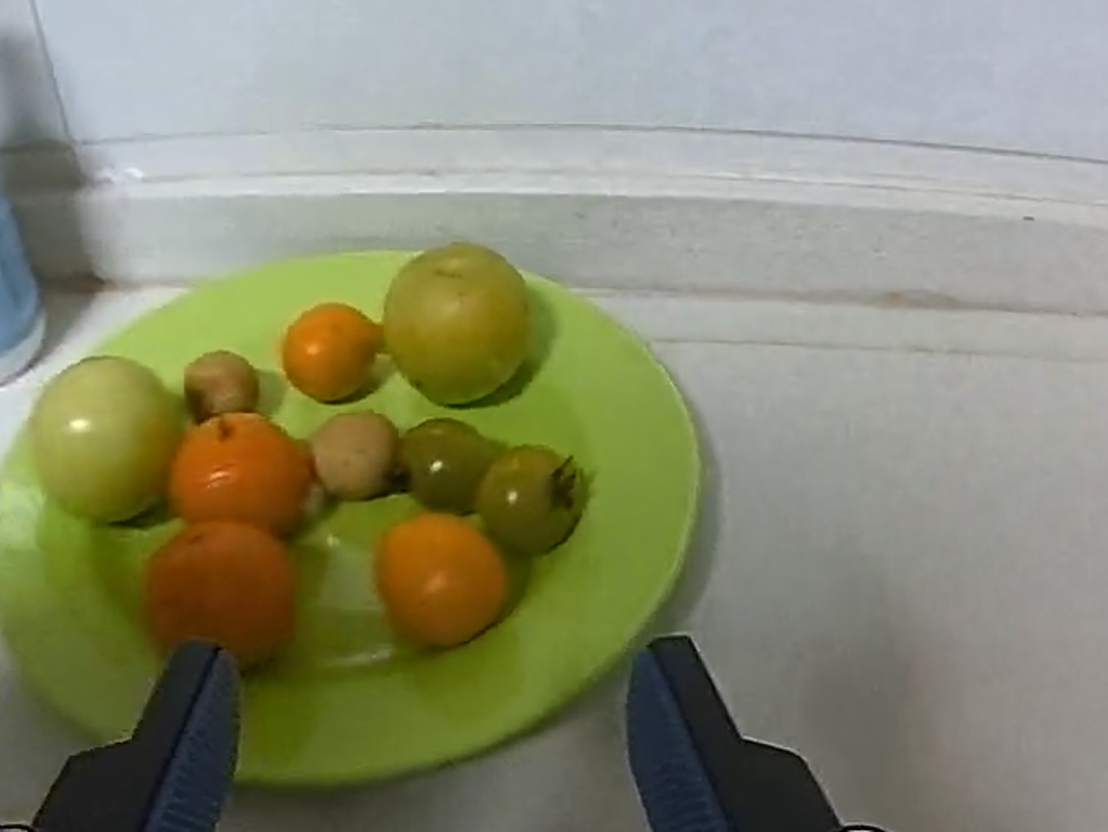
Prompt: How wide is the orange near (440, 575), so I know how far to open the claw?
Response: It's about 32 mm across.

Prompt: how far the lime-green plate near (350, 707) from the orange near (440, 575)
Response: The distance is about 40 mm.

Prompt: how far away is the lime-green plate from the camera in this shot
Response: The depth is 242 mm.

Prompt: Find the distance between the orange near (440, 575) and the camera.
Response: 247 mm from the camera.

